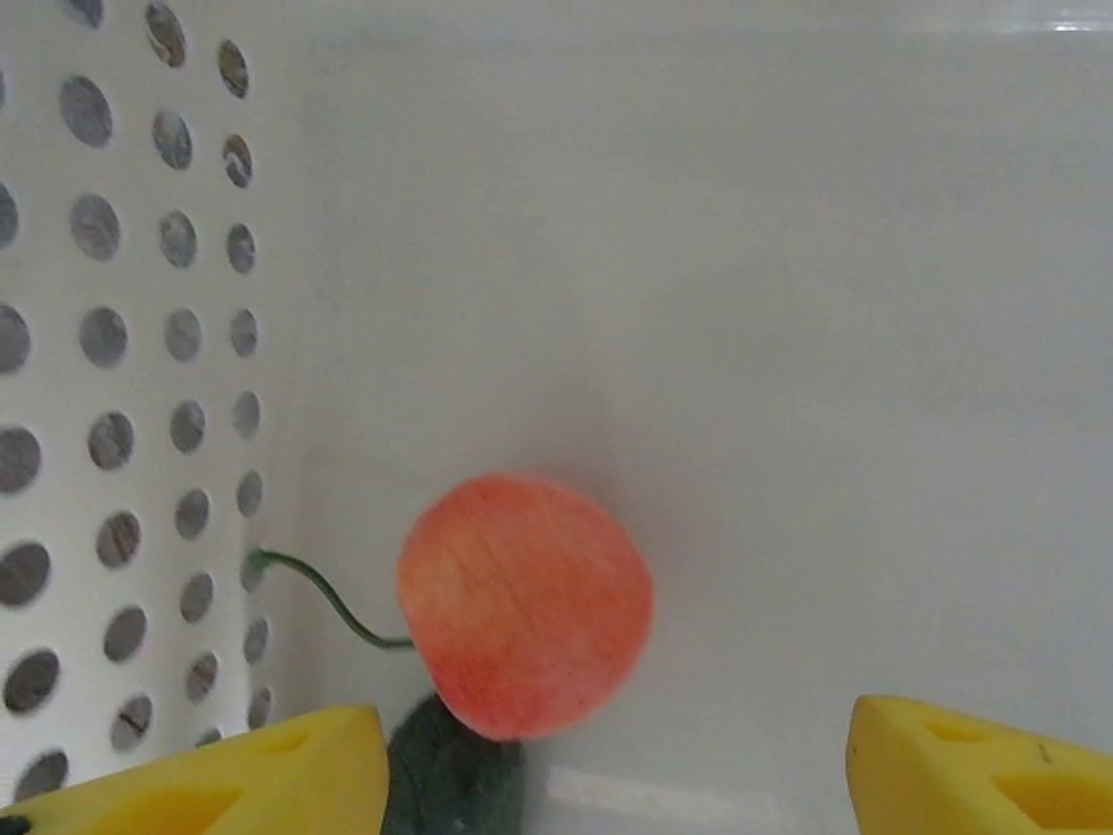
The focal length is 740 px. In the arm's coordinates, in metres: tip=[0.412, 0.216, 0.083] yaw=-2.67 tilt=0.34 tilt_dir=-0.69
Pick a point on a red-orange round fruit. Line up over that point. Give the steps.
Red-orange round fruit: at (524, 587)
Going straight down, the gripper lands at: (641, 648)
Offset right in the image: about -0.018 m
Offset up in the image: about 0.011 m
Image right, in the arm's axes = (cos(yaw), sin(yaw)) = (cos(-2.67), sin(-2.67)) = (-0.891, -0.454)
Image up, in the arm's axes = (-sin(yaw), cos(yaw)) = (0.454, -0.891)
Move = offset right * image right + offset up * image up = -0.018 * (-0.891, -0.454) + 0.011 * (0.454, -0.891) = (0.021, -0.002) m
New position = tip + move = (0.412, 0.216) + (0.021, -0.002) = (0.433, 0.214) m
Length of the move = sqrt(0.021^2 + (-0.002)^2) = 0.021 m
Lined up before moving (within 0.02 m)? 0.021 >= 0.02, so no
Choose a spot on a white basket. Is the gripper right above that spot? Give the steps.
White basket: at (837, 293)
Going straight down, the gripper lands at: (641, 648)
Offset right in the image: about 0.034 m
Offset up in the image: about 0.059 m
Image right, in the arm's axes = (cos(yaw), sin(yaw)) = (cos(-2.67), sin(-2.67)) = (-0.891, -0.454)
Image up, in the arm's axes = (-sin(yaw), cos(yaw)) = (0.454, -0.891)
Move = offset right * image right + offset up * image up = 0.034 * (-0.891, -0.454) + 0.059 * (0.454, -0.891) = (-0.004, -0.068) m
New position = tip + move = (0.412, 0.216) + (-0.004, -0.068) = (0.408, 0.148) m
Length of the move = sqrt((-0.004)^2 + (-0.068)^2) = 0.068 m
Lined up (within 0.02 m)? 0.068 >= 0.02, so no
